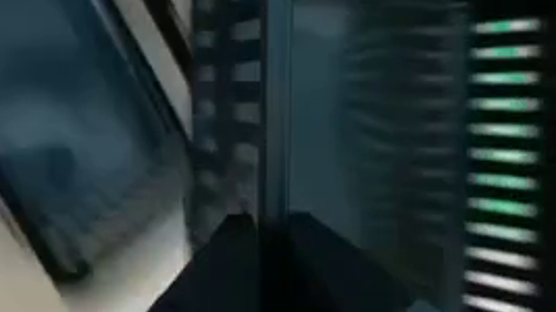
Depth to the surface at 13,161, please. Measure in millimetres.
The camera is 243 millimetres from the surface at 13,161.
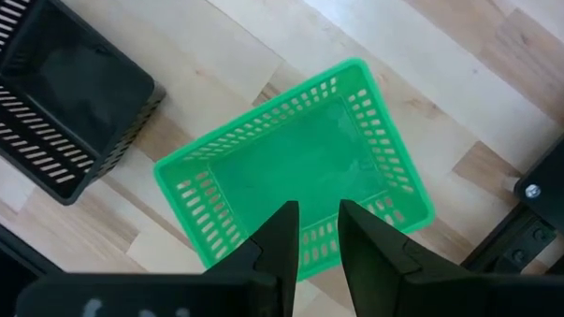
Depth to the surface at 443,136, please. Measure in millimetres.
The camera is 236 millimetres from the surface at 443,136.
